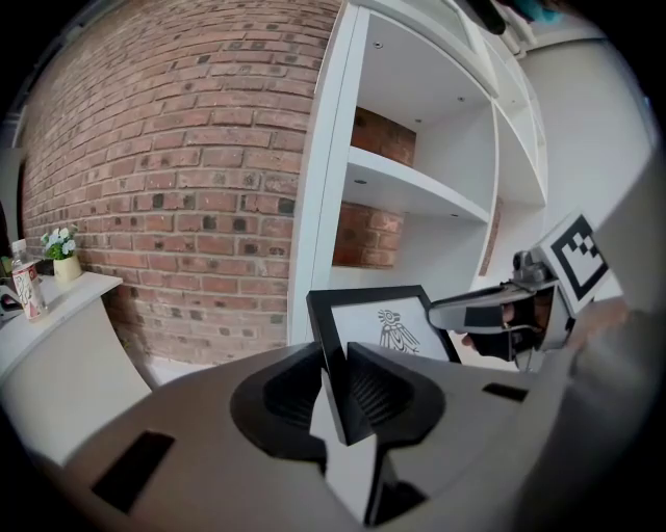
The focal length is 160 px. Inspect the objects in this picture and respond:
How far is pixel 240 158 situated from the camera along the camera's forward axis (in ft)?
1.067

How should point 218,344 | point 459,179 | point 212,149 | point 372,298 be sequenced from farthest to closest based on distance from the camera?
point 218,344 > point 212,149 > point 459,179 > point 372,298

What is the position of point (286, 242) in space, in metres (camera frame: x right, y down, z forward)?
(-0.128, -0.060, 0.427)

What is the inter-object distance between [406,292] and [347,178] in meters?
0.141

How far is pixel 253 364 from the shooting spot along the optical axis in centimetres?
6.5

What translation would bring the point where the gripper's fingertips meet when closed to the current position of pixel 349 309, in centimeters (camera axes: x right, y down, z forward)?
(0.6, -1.5, 2.0)

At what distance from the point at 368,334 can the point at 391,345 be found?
0.079 ft

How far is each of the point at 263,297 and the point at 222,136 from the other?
47.4 centimetres

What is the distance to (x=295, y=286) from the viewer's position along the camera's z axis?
141 millimetres

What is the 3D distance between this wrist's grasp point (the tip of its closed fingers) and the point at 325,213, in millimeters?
97

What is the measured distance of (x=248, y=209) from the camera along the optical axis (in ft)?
1.223

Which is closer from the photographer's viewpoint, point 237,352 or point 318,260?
point 318,260

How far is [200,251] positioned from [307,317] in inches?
16.38

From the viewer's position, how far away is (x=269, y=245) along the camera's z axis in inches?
16.40

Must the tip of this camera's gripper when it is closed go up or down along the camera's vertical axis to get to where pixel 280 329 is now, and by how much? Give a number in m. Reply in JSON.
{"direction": "down", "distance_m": 0.176}

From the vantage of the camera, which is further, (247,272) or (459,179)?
(247,272)

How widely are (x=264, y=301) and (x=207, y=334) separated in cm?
26.1

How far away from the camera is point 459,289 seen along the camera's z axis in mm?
241

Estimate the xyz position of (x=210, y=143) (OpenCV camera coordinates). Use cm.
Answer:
(-31.8, -31.6, 28.7)

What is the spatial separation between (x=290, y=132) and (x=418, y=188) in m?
0.386

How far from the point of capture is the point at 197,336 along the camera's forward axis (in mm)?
430

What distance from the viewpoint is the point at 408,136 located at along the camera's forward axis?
1.368ft

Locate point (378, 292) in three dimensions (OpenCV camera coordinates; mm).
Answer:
(43, 27, 145)

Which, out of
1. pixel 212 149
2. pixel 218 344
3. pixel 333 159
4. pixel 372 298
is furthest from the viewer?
pixel 218 344

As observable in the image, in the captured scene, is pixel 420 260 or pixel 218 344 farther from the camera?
pixel 218 344

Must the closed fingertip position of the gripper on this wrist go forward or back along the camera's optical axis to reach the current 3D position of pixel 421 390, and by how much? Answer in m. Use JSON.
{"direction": "back", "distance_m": 0.067}

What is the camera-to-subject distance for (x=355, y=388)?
91 millimetres
